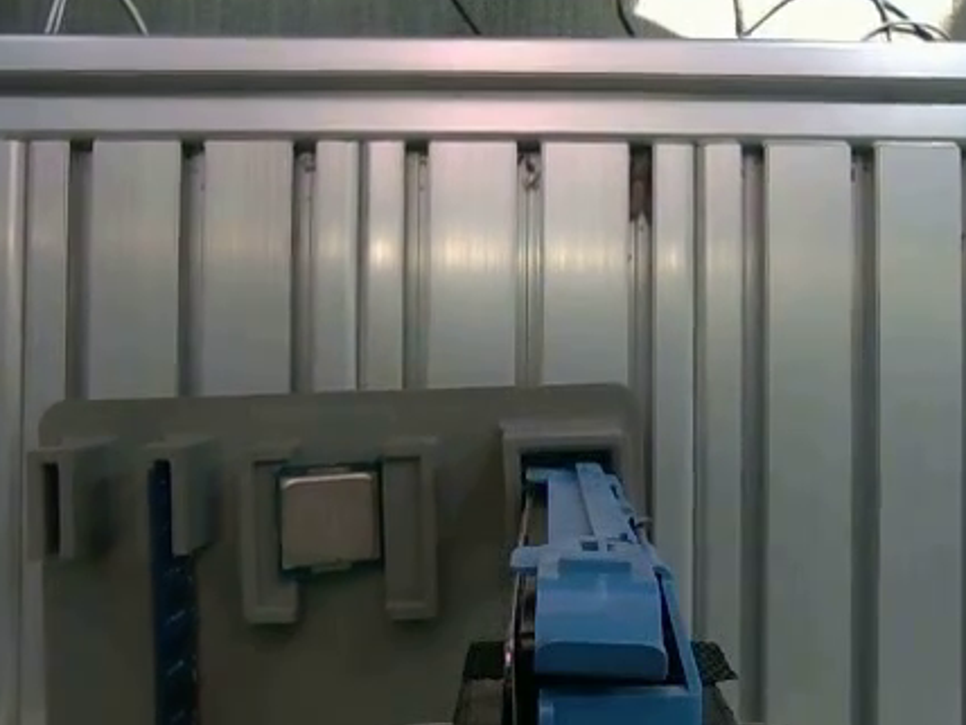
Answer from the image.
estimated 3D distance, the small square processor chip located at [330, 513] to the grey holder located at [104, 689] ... 4 in
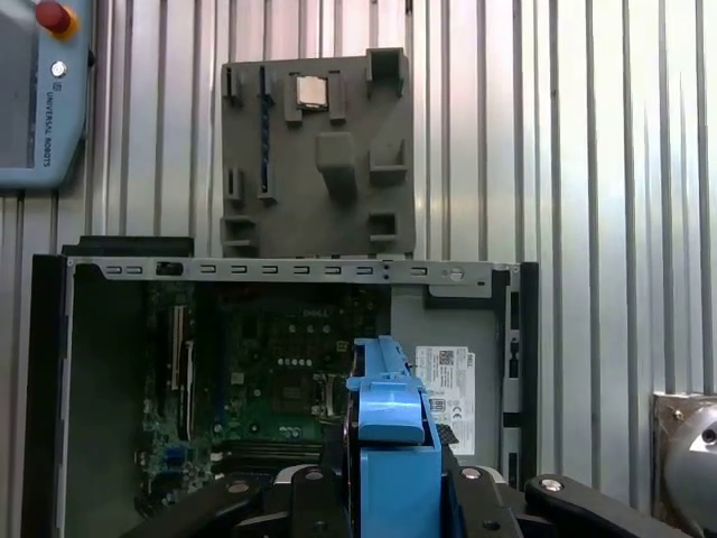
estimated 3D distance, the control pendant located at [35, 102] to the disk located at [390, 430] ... 21 in
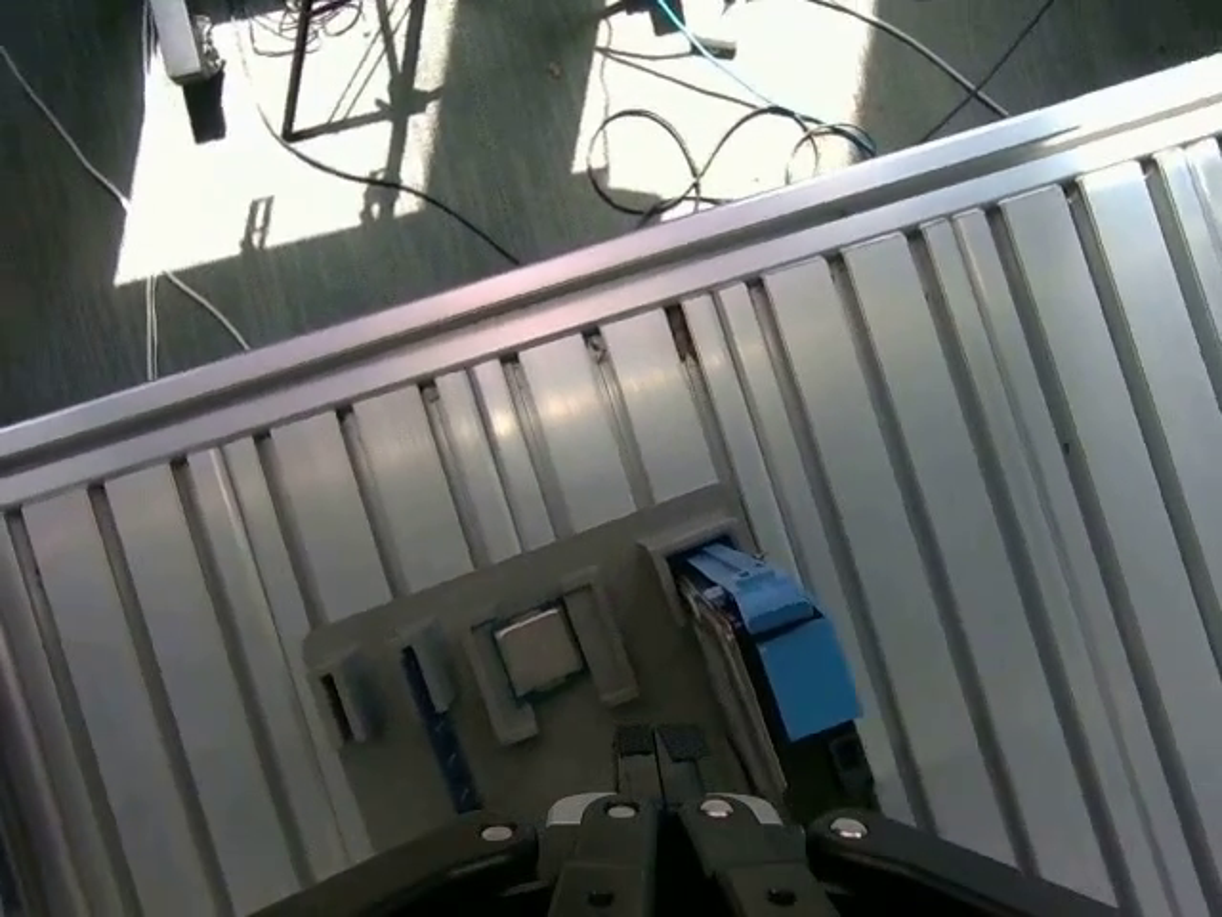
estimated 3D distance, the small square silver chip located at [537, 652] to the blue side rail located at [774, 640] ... 6 in
